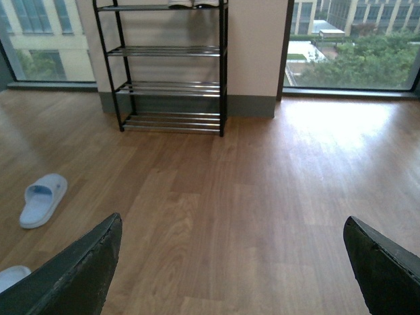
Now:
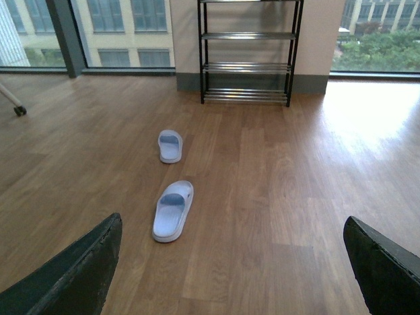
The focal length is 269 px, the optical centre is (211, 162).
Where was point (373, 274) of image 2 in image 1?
on the gripper
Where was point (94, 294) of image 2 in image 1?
on the gripper
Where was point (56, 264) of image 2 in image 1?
on the gripper
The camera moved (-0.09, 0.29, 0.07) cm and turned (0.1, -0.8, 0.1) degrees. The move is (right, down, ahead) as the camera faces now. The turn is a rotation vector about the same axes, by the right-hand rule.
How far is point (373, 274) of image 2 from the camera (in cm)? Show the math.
Match in image 1: it moves with the camera, so can't triangulate
Estimated depth: about 8.3 cm
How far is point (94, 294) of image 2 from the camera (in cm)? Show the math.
Match in image 1: it moves with the camera, so can't triangulate
Estimated depth: about 8.1 cm
